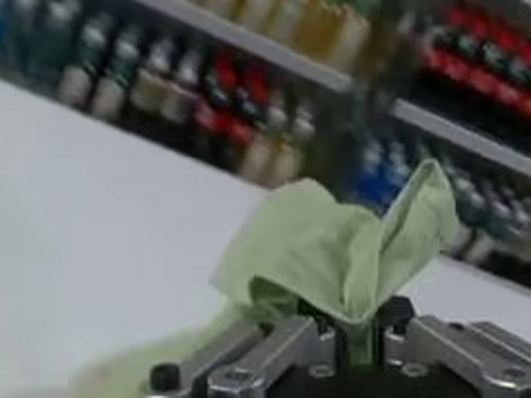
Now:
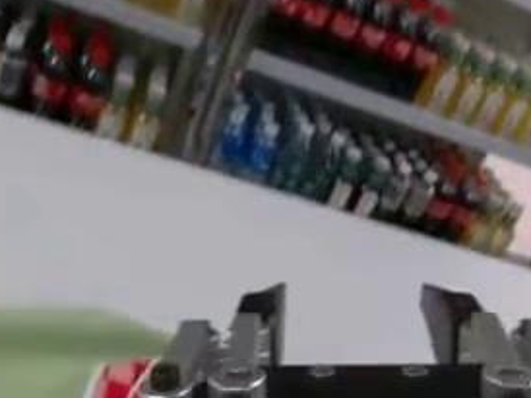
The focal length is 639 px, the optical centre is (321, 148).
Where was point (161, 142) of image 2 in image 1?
[303, 172]
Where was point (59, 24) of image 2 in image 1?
[226, 62]
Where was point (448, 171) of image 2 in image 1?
out of view
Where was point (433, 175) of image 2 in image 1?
out of view
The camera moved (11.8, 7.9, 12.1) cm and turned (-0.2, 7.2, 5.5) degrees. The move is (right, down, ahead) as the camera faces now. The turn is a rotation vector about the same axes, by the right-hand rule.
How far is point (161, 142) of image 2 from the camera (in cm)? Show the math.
In image 1: (303, 172)
Lens distortion: small
Without the rotation = (303, 172) rotated by (0.2, -7.2, -5.5) degrees = (224, 176)
Parallax in x = 224 − 161 = 63 px
Pixels from centre = 224 − 321 = -97 px
Depth = (focal length × move right − pixels from centre × move ahead) ÷ parallax = (639 × 11.8 − (-97) × 12.1) ÷ 63 = (7540.2 − (-1173.7)) ÷ 63 = 8713.9 ÷ 63 = 138.3 cm
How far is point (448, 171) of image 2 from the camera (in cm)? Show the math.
In image 1: out of view, so can't triangulate
Depth by eye ≈ 165.1 cm
